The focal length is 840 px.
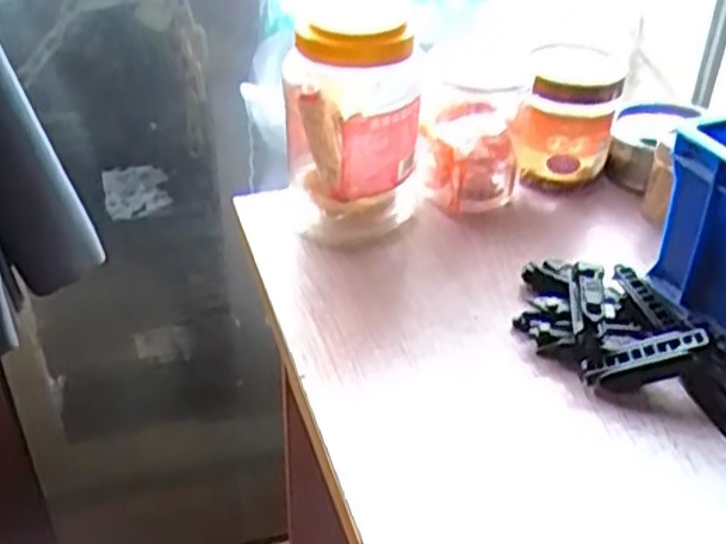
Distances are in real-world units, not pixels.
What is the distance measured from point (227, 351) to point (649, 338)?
2.822 ft

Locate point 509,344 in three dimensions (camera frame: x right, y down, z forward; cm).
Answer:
(9.8, 4.8, 56.5)

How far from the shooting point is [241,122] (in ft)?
3.40

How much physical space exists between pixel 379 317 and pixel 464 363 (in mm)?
69

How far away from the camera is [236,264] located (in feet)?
3.44

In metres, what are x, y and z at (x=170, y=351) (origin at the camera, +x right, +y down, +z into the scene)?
(-0.317, 0.130, 1.376)

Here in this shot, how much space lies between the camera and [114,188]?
1248 mm

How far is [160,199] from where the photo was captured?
50.42 inches

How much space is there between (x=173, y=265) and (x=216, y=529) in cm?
46.2

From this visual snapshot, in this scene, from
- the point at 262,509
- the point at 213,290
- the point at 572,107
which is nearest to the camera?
the point at 572,107

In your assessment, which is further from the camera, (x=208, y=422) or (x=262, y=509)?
(x=208, y=422)

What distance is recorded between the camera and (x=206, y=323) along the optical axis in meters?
1.23

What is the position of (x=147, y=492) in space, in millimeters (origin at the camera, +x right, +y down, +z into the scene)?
(-366, 376, 1423)

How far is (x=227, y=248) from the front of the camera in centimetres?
100.8

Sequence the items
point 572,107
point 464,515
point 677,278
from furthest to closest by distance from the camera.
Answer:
point 572,107 → point 677,278 → point 464,515

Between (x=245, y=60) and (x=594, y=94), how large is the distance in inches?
16.88

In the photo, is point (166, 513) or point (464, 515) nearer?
point (464, 515)

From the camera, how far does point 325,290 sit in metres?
0.60

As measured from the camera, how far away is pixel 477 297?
59.7cm

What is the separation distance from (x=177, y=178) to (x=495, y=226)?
0.35m

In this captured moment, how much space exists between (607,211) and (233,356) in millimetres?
742

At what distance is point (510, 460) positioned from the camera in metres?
0.51

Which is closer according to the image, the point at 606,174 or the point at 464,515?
the point at 464,515
